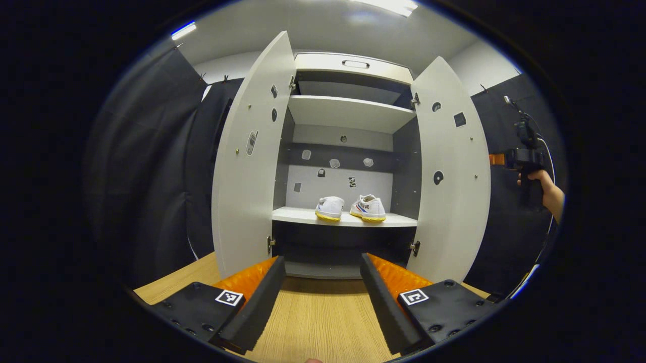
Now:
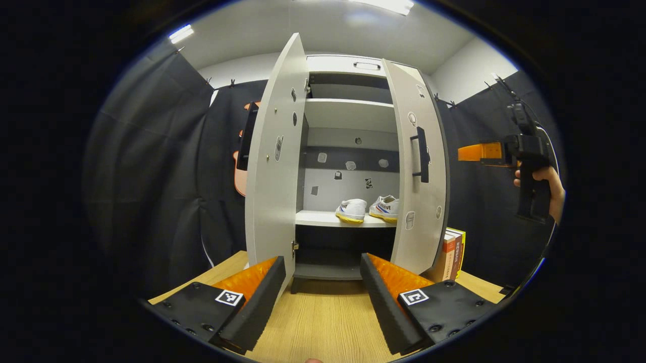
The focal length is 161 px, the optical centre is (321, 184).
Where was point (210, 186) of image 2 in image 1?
[197, 180]
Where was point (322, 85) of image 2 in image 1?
[312, 82]
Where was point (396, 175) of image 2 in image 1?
[380, 174]
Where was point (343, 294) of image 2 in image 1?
[320, 293]
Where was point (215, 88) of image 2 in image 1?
[208, 84]
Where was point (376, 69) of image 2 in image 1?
[365, 67]
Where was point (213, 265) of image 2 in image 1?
[197, 259]
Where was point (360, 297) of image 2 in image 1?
[337, 296]
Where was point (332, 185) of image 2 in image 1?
[315, 182]
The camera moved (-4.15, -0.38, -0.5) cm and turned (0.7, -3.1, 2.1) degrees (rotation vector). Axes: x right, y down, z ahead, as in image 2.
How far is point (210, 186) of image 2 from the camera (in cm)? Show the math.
In image 1: (197, 180)
Lens distortion: too large to triangulate
Depth ≈ 88.8 cm
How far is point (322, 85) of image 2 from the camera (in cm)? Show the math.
In image 1: (312, 82)
Lens distortion: too large to triangulate
Depth ≈ 64.3 cm
